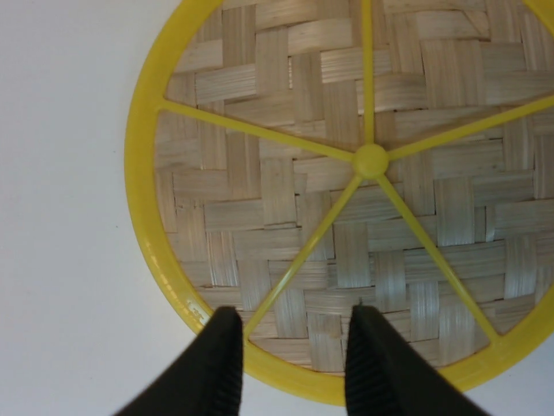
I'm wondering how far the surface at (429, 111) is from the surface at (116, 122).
14.6 centimeters
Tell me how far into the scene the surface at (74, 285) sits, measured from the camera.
26.0 centimeters
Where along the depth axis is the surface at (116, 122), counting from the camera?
25.4 centimeters
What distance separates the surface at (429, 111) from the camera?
21.4 centimeters
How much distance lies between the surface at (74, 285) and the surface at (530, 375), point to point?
22.3 centimeters
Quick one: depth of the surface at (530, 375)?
24.1 centimeters
